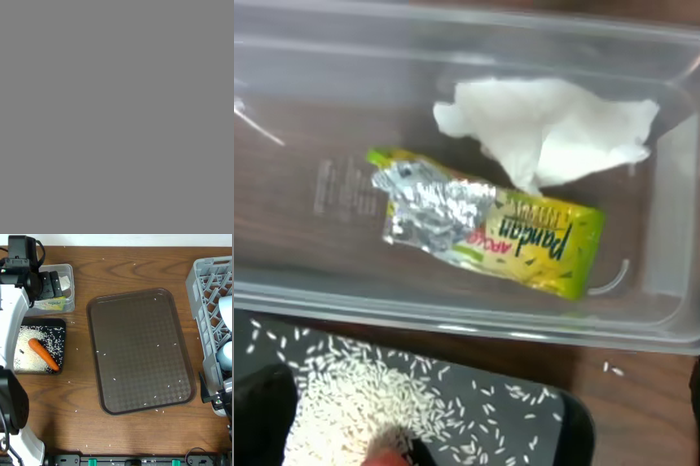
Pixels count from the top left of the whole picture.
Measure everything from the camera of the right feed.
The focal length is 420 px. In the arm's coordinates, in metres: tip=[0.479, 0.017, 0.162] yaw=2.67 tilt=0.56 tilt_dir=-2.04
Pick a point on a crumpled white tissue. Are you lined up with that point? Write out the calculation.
Crumpled white tissue: pixel (550, 130)
Going straight down, the gripper lands at: (492, 339)
Error right in the picture: about 0.028 m
Error up in the picture: about 0.100 m
Picture right, in the arm's axes = (cos(yaw), sin(yaw)) = (cos(2.67), sin(2.67)) = (-0.891, 0.454)
Picture up, in the arm's axes = (-sin(yaw), cos(yaw)) = (-0.454, -0.891)
Move = error right * picture right + error up * picture up = 0.028 * (-0.891, 0.454) + 0.100 * (-0.454, -0.891) = (-0.070, -0.076) m
Target = tip + move = (0.479, 0.017) + (-0.070, -0.076) = (0.409, -0.059) m
Distance to move = sqrt((-0.070)^2 + (-0.076)^2) = 0.103 m
Lined up (within 0.02 m)? 0.103 >= 0.02, so no
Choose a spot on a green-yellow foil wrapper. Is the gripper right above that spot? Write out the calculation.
Green-yellow foil wrapper: pixel (492, 225)
Going straight down, the gripper lands at: (492, 339)
Error right in the picture: about -0.001 m
Error up in the picture: about 0.055 m
Picture right, in the arm's axes = (cos(yaw), sin(yaw)) = (cos(2.67), sin(2.67)) = (-0.891, 0.454)
Picture up, in the arm's axes = (-sin(yaw), cos(yaw)) = (-0.454, -0.891)
Move = error right * picture right + error up * picture up = -0.001 * (-0.891, 0.454) + 0.055 * (-0.454, -0.891) = (-0.024, -0.049) m
Target = tip + move = (0.479, 0.017) + (-0.024, -0.049) = (0.455, -0.032) m
Distance to move = sqrt((-0.024)^2 + (-0.049)^2) = 0.055 m
Lined up (within 0.02 m)? 0.055 >= 0.02, so no
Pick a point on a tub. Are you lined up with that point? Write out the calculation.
Tub: pixel (273, 78)
Going straight down, the gripper lands at: (492, 339)
Error right in the picture: about -0.137 m
Error up in the picture: about 0.146 m
Picture right, in the arm's axes = (cos(yaw), sin(yaw)) = (cos(2.67), sin(2.67)) = (-0.891, 0.454)
Picture up, in the arm's axes = (-sin(yaw), cos(yaw)) = (-0.454, -0.891)
Move = error right * picture right + error up * picture up = -0.137 * (-0.891, 0.454) + 0.146 * (-0.454, -0.891) = (0.056, -0.192) m
Target = tip + move = (0.479, 0.017) + (0.056, -0.192) = (0.535, -0.175) m
Distance to move = sqrt(0.056^2 + (-0.192)^2) = 0.200 m
Lined up (within 0.02 m)? 0.200 >= 0.02, so no
